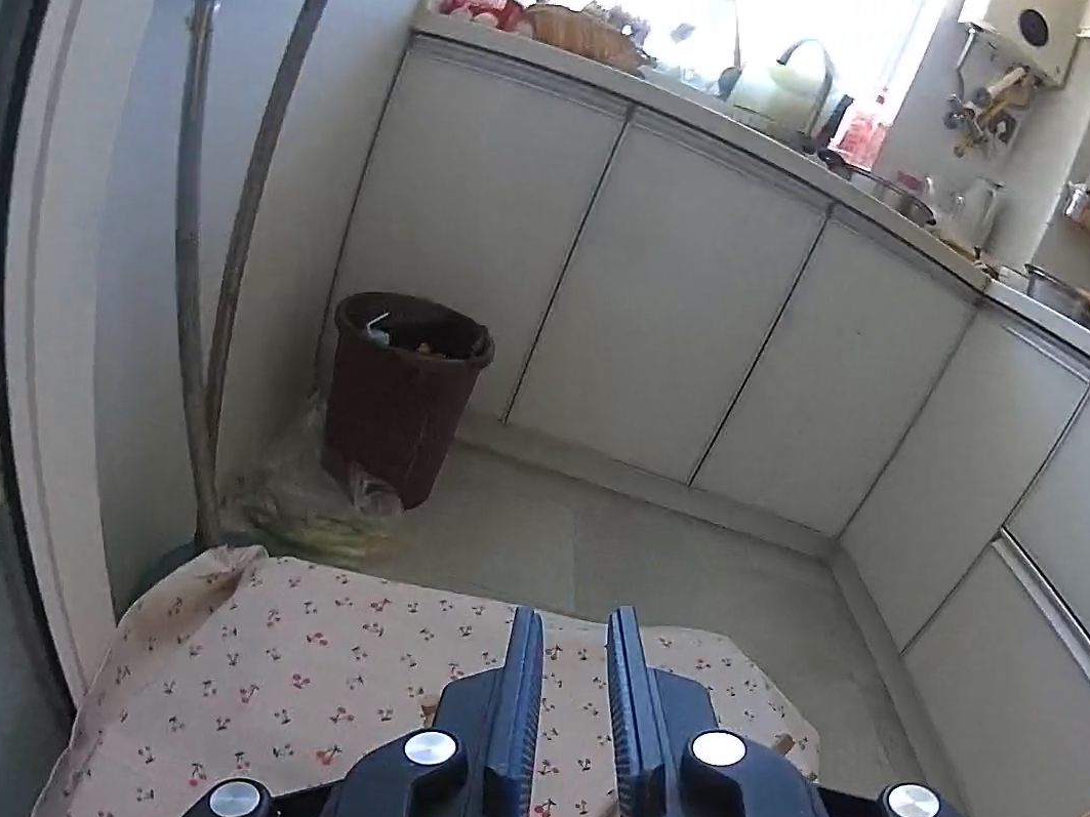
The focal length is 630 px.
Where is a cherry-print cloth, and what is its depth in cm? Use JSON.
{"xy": [257, 665], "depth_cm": 40.7}
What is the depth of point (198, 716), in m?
0.350
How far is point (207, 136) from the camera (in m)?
0.458
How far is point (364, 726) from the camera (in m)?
0.401
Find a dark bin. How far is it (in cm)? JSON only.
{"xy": [394, 398], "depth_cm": 89.7}
